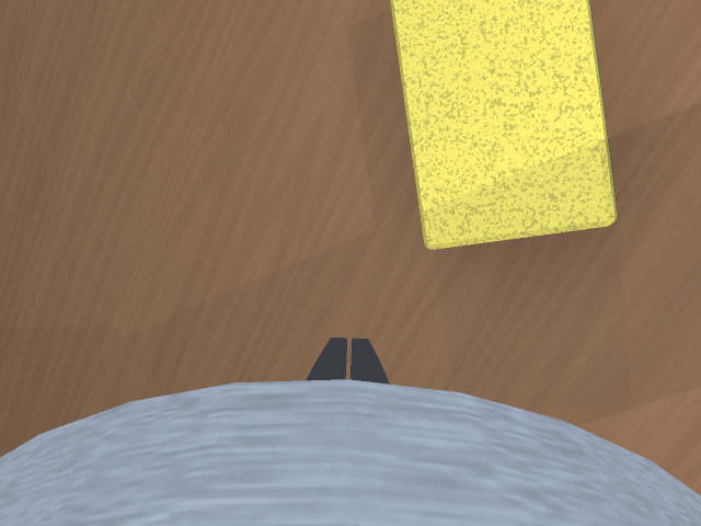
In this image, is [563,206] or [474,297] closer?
[563,206]

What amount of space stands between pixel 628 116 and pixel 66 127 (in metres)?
0.33

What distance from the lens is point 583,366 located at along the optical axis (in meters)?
0.21

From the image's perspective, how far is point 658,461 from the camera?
205 millimetres

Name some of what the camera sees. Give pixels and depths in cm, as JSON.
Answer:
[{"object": "sponge", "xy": [504, 118], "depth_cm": 19.0}]

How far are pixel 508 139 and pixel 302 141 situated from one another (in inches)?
4.38

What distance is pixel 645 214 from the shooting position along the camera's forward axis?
200 mm

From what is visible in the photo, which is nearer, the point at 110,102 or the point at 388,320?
the point at 388,320

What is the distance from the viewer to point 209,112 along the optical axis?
11.53 inches

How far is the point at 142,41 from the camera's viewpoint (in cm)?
31.2

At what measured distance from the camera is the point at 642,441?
0.21 metres

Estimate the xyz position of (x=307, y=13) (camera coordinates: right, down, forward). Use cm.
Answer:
(-2.1, -11.9, 25.9)

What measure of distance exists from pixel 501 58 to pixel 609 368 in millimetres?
124

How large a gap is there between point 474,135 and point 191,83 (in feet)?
0.57

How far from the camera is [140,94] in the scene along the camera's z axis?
31.6cm

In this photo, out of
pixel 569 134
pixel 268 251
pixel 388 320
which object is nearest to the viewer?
pixel 569 134

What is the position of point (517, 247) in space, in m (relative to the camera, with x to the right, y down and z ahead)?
(0.069, -0.007, 0.222)

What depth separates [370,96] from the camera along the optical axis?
0.812 ft
